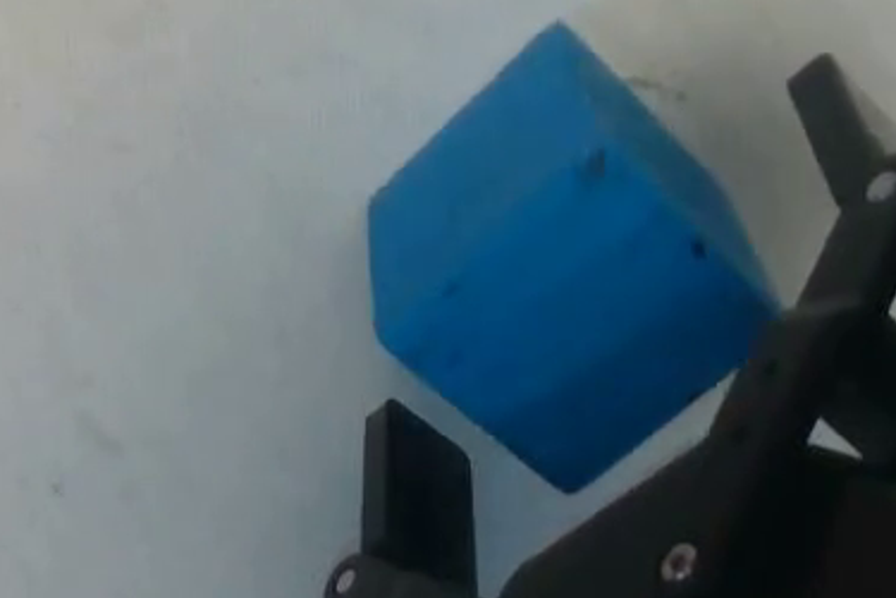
Operator: I need the width of the cube. Tell me briefly.
Robot: Maybe 6.7 cm.
